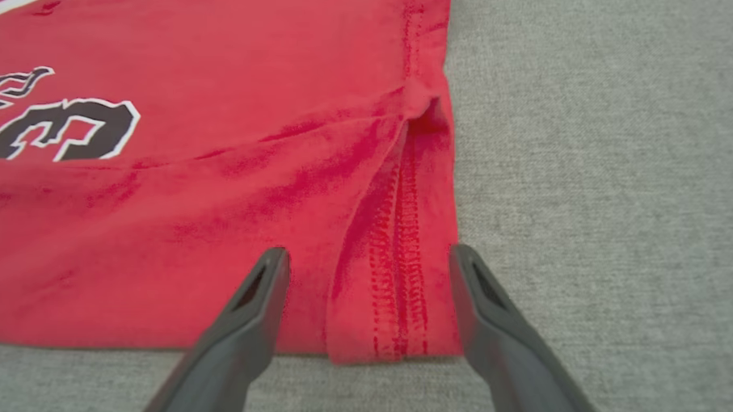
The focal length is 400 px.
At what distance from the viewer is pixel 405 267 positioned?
11.9 centimetres

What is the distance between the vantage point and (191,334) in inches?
4.57

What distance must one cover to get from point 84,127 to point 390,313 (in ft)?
0.538

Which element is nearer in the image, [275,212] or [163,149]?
[275,212]

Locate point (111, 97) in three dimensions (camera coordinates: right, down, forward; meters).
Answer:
(-0.124, -0.053, 0.192)

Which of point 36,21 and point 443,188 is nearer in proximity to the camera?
point 443,188

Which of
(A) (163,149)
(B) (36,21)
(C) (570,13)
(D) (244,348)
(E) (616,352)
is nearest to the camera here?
(D) (244,348)

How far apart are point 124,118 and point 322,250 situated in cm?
12.3

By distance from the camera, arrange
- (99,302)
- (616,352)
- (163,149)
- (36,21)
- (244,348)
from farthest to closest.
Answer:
(36,21)
(163,149)
(99,302)
(616,352)
(244,348)

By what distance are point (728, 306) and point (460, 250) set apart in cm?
7.4

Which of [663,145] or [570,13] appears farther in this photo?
[570,13]

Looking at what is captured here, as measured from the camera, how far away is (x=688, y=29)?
0.576 feet

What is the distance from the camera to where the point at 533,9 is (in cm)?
19.7

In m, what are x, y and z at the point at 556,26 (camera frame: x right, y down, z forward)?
(0.086, -0.081, 0.186)

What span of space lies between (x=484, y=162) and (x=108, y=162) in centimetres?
14.7

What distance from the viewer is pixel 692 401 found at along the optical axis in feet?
0.308

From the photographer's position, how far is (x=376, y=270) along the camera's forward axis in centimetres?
11.8

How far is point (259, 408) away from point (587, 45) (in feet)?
0.617

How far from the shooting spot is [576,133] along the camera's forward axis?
0.146m

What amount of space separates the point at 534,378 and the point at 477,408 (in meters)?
0.038

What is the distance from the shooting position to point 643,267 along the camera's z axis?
0.375 ft

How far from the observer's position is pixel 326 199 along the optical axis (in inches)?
5.32

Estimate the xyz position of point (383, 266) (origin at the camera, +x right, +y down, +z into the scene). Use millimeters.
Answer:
(5, 18, 118)
